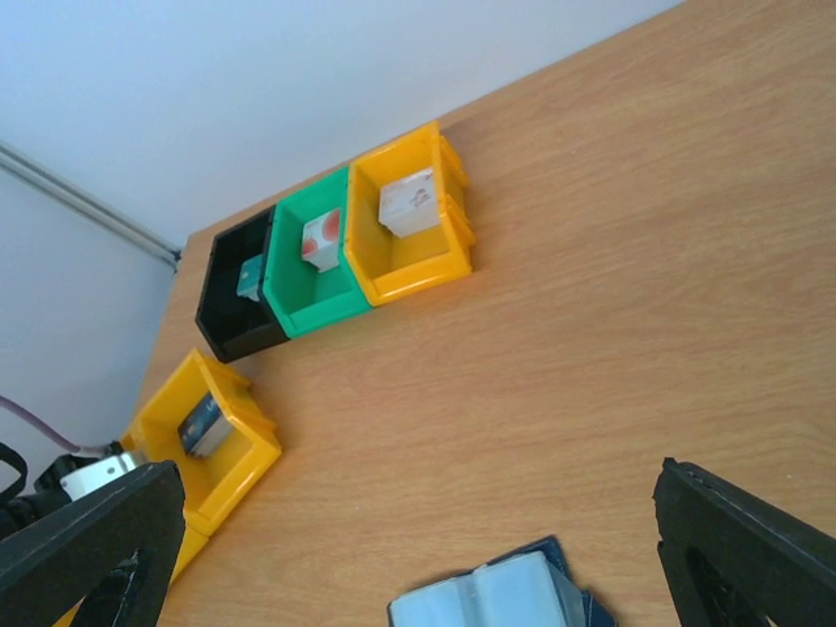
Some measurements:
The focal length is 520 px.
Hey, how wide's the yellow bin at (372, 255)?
0.136 m
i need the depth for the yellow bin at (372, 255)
0.569 m
